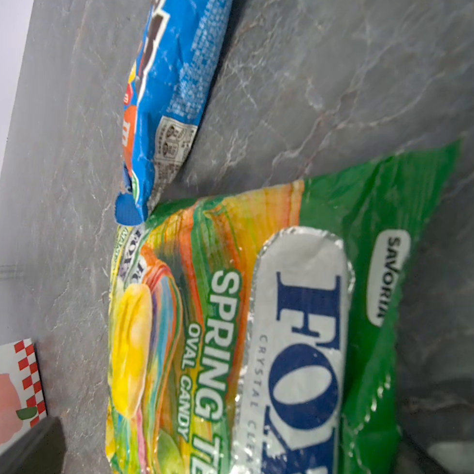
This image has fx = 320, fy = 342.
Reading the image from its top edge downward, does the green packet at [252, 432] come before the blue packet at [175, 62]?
No.
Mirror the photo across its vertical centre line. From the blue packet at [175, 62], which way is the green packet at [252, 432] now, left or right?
Left.
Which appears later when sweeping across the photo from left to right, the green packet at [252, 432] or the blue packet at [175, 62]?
The green packet.
